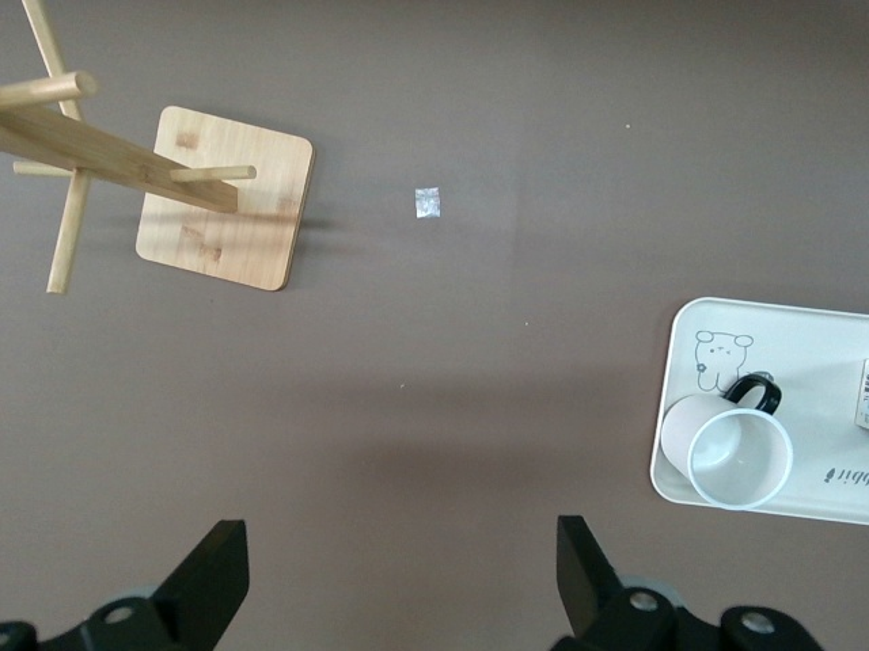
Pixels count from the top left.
I'd like the distance from the camera to the small pale scrap seen at (427, 195). (in mm)
541

